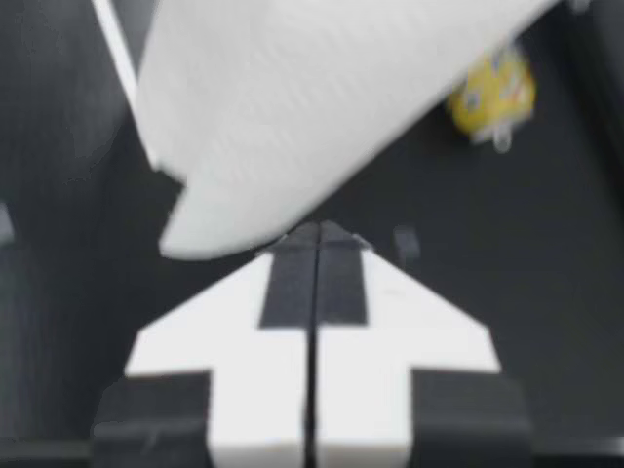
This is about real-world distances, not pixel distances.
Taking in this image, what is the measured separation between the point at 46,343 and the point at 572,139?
474 millimetres

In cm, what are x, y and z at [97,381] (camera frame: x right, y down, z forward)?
(-12.6, 8.3, 37.1)

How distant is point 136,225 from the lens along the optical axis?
15.84 inches

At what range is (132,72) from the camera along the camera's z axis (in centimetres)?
42.3

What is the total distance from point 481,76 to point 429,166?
0.08 meters

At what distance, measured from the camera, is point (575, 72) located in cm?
59.8

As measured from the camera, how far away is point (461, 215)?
0.50 meters

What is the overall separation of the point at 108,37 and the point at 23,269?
0.17 metres

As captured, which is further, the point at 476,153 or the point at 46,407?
the point at 476,153

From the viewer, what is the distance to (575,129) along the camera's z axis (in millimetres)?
577

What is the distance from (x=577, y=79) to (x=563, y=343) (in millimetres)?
260

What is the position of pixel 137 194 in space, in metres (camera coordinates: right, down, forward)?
(-0.112, -0.032, 0.408)

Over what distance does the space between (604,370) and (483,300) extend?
0.13 meters

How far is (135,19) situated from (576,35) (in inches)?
16.57

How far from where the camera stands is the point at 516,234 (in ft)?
1.71

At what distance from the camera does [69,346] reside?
37.0 centimetres

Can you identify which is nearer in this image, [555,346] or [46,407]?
[46,407]

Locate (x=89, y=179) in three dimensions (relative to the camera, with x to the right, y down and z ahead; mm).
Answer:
(-141, -41, 398)

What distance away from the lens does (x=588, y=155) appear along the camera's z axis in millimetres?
575

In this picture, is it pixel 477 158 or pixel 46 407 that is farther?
pixel 477 158

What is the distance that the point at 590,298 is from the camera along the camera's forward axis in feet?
1.75
